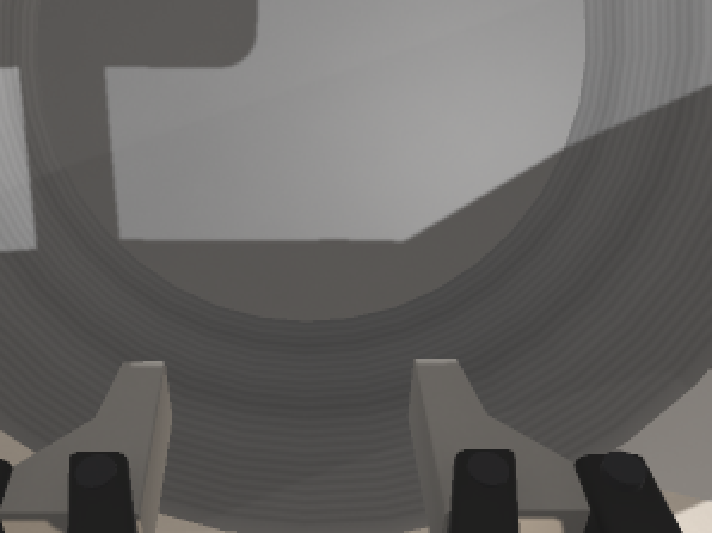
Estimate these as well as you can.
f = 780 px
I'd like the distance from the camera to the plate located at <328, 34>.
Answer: About 15.1cm
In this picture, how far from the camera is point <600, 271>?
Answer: About 15.8cm
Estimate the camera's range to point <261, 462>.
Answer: About 16.1cm
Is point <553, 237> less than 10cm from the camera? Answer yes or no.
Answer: No
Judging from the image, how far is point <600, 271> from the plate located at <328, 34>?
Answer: About 7.0cm
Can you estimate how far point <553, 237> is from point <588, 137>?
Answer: About 2.1cm
